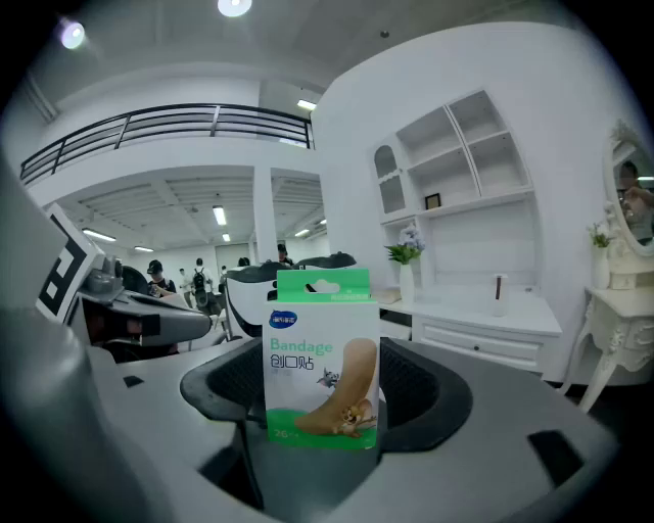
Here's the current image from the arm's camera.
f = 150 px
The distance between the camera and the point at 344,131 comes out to 160.2 cm.
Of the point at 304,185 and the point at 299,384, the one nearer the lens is the point at 299,384.
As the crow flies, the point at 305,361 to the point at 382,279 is 155.3 cm.
